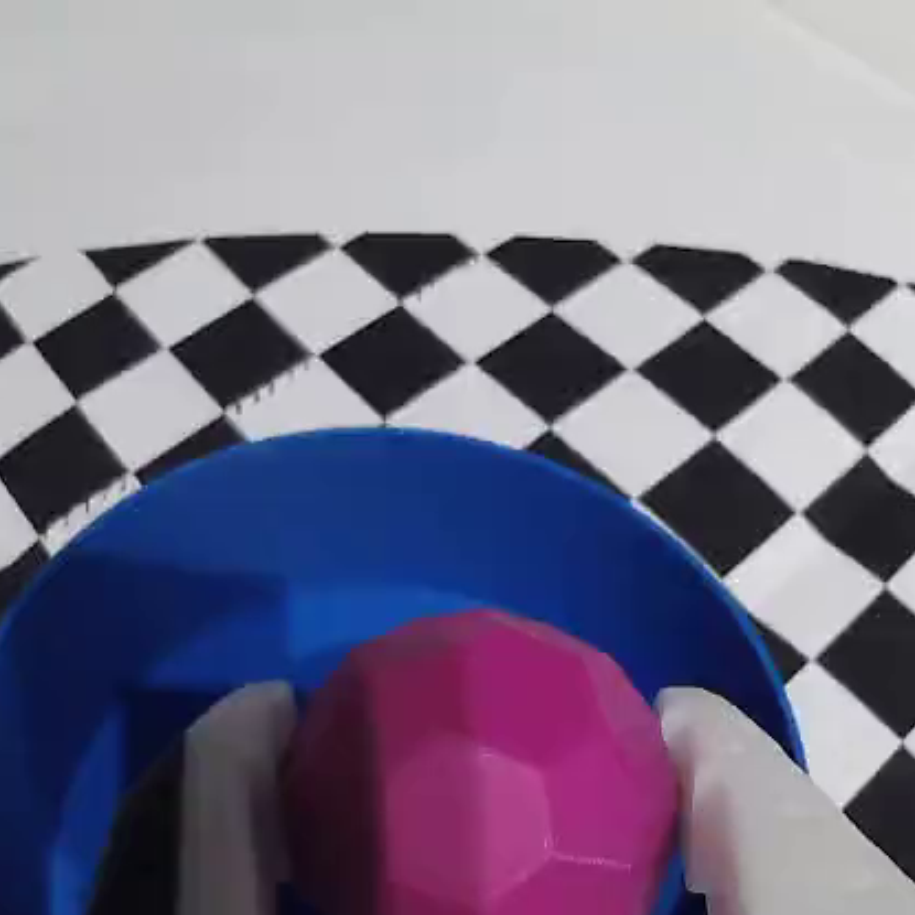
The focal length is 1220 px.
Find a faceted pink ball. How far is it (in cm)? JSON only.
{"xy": [479, 783], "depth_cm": 9.6}
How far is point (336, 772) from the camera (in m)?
0.102
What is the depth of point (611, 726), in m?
0.105
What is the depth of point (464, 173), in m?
0.245
